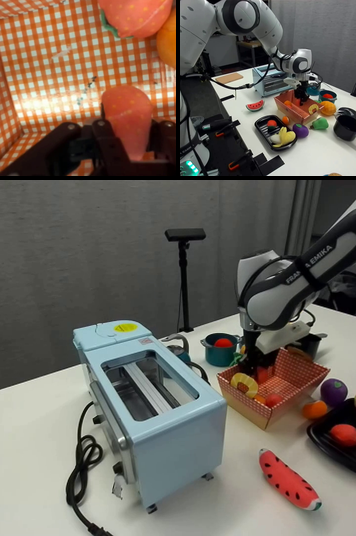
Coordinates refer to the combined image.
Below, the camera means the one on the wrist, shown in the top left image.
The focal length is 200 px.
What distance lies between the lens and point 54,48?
230 mm

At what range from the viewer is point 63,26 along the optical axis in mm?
223

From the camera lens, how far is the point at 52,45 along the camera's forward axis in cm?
22.9

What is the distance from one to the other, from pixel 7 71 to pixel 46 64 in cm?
4.9

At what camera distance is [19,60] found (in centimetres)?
23.7

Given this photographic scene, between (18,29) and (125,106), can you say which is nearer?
(125,106)

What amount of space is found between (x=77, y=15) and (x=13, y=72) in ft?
0.33

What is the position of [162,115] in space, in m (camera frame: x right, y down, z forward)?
(0.084, 0.032, 0.238)

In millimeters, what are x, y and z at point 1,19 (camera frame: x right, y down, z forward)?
(-98, -78, 228)

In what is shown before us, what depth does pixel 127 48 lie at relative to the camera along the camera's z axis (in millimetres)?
223

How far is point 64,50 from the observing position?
0.23 meters

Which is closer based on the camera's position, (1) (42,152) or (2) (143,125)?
(1) (42,152)

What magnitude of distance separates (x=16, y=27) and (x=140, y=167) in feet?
0.66

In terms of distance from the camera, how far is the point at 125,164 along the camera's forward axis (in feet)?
0.28

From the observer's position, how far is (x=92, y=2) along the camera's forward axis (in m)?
0.21

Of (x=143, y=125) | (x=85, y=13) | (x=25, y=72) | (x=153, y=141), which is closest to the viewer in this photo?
(x=153, y=141)
